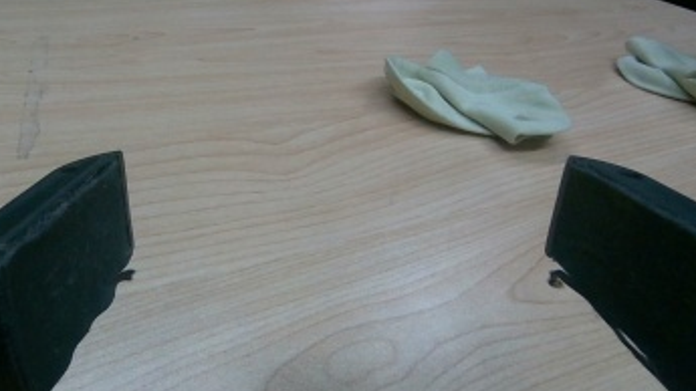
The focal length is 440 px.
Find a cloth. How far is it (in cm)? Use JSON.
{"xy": [485, 103], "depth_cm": 26.9}
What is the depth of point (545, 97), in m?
0.26
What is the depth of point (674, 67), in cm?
33.5
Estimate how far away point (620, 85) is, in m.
0.34
